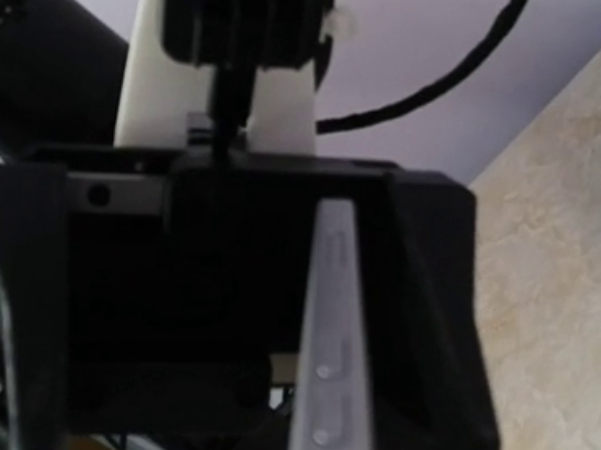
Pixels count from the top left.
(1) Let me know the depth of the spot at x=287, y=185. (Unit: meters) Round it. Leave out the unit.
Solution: 0.18
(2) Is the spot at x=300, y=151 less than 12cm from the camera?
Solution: No.
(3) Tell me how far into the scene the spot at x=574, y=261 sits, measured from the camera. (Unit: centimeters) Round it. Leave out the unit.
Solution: 51
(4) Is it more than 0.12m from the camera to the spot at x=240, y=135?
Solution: Yes.
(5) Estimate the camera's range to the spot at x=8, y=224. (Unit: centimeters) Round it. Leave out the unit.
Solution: 15
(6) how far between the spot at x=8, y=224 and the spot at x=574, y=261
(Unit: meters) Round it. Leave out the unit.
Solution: 0.43
